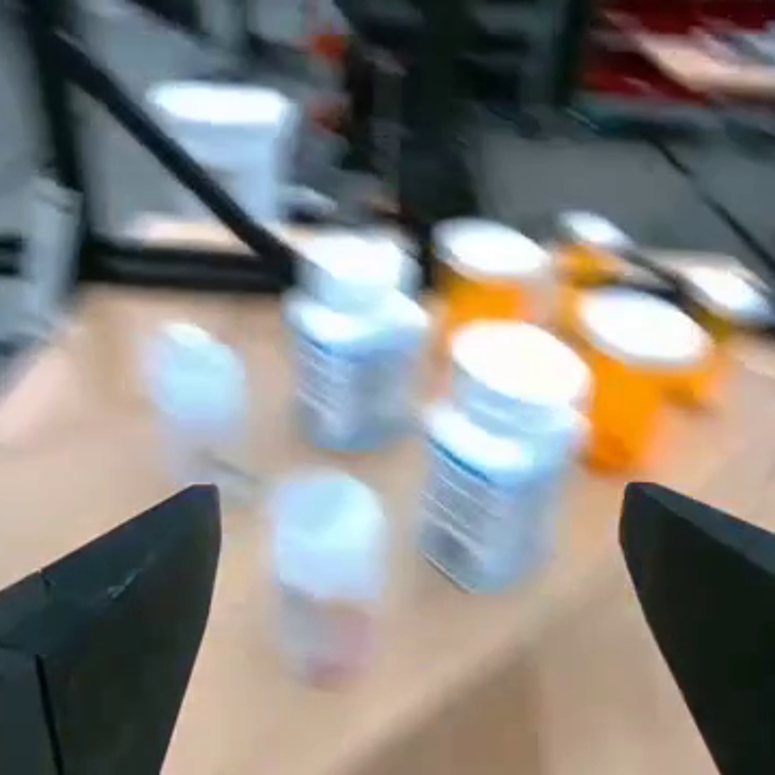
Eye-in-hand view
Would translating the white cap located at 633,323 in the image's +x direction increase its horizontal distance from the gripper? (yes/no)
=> yes
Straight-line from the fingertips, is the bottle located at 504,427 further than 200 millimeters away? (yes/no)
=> no
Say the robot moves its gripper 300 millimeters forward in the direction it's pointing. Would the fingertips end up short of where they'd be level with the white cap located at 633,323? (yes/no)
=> no
